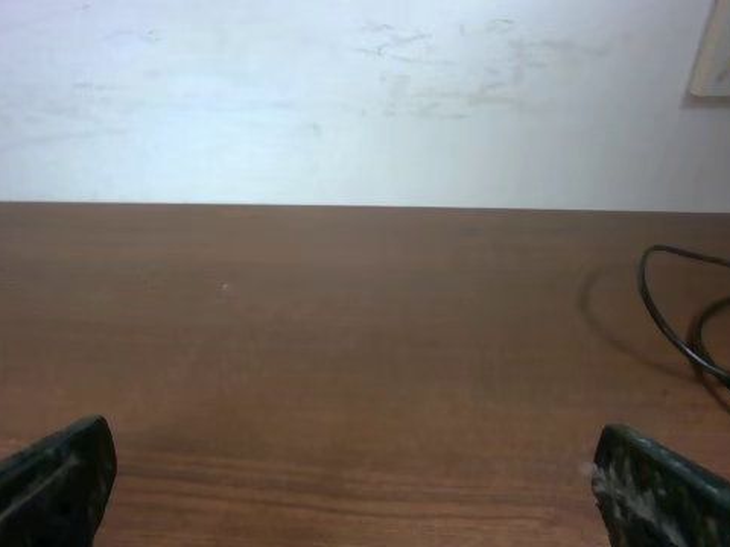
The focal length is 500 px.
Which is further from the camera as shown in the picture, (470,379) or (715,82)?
(715,82)

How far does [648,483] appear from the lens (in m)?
0.079

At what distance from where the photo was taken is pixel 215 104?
569 millimetres

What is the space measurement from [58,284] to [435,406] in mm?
373

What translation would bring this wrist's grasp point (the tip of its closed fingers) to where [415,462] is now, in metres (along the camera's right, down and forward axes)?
(0.032, 0.078, 0.200)

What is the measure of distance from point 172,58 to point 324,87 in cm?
17.2

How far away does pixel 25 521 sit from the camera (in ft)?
0.228

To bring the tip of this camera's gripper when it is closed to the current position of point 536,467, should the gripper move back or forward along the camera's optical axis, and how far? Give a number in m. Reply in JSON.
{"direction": "forward", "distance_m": 0.197}

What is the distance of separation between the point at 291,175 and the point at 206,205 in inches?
4.73

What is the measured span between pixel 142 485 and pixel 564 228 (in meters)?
0.496

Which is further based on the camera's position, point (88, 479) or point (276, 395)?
point (276, 395)

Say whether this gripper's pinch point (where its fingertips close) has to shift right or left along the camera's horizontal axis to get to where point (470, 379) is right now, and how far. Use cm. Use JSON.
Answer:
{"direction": "right", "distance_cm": 7.7}

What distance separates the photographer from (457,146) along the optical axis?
58.4cm

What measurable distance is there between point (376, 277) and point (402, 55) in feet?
0.818

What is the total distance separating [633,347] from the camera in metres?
0.388

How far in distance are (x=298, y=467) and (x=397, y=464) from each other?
0.192 feet

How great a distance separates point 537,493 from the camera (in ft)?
0.909

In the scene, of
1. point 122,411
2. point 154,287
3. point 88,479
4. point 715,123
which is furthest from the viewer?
point 715,123

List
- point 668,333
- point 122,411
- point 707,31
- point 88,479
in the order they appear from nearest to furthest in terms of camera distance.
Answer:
point 88,479
point 122,411
point 668,333
point 707,31

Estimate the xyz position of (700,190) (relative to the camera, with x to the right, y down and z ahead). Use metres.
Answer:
(0.407, -0.101, 0.599)

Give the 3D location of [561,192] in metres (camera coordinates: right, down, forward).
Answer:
(0.242, -0.100, 0.608)

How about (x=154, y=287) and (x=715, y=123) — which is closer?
(x=154, y=287)

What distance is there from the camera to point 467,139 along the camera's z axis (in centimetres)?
57.9

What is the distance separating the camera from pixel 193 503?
0.270 m

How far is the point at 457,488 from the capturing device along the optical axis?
0.917 feet

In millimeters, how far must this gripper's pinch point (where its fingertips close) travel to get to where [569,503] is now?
229

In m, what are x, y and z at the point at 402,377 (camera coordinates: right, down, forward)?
(0.027, 0.075, 0.357)
